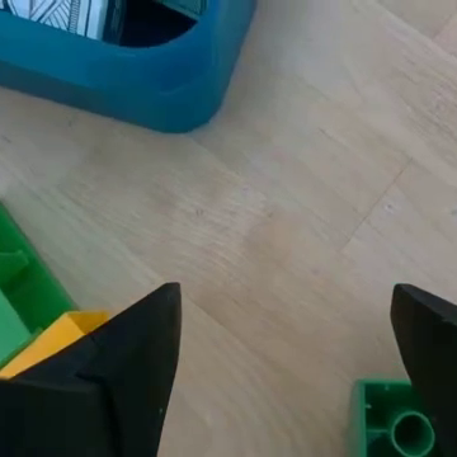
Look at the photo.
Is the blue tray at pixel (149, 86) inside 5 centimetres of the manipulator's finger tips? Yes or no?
no
